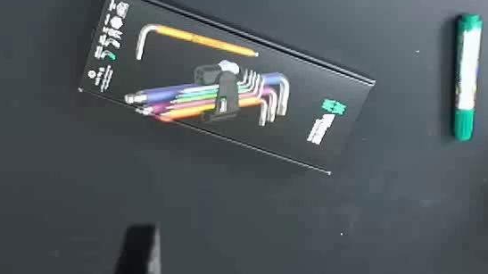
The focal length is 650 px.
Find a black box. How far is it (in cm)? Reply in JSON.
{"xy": [202, 76], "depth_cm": 56.7}
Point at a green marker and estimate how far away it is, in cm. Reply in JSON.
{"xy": [467, 20], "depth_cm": 57.7}
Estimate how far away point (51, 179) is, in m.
0.639
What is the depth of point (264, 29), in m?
0.586
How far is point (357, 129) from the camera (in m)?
0.634
